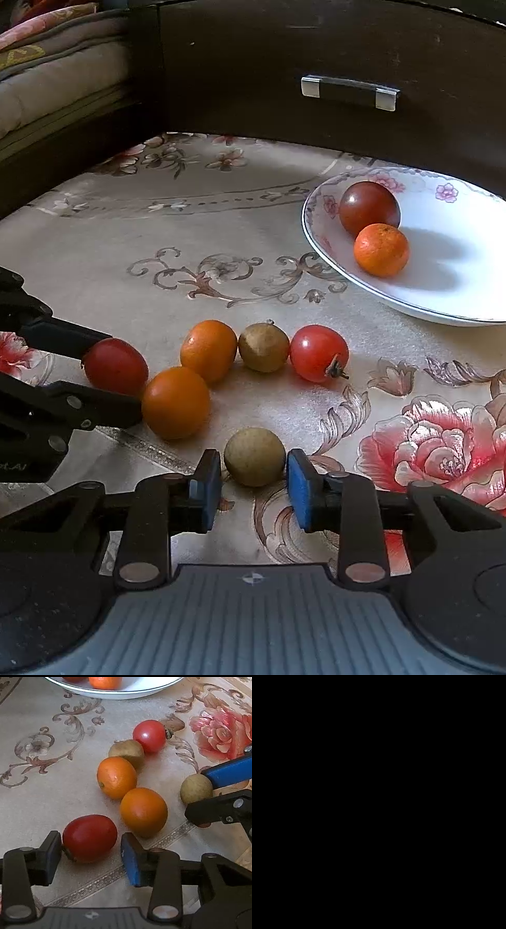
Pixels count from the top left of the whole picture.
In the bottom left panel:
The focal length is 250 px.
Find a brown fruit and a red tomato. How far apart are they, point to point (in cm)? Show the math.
Brown fruit: at (196, 789), depth ≈ 17.0 cm
Red tomato: at (90, 837), depth ≈ 14.3 cm
Gap in the image plane ≈ 8.1 cm
Depth gap = 17.0 - 14.3 = 2.7 cm
Distance = sqrt(gap in the image plane^2 + depth gap^2) = sqrt(8.1^2 + 2.7^2) = 8.5 cm
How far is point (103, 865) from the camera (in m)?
0.160
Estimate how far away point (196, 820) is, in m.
0.165
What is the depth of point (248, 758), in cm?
14.8
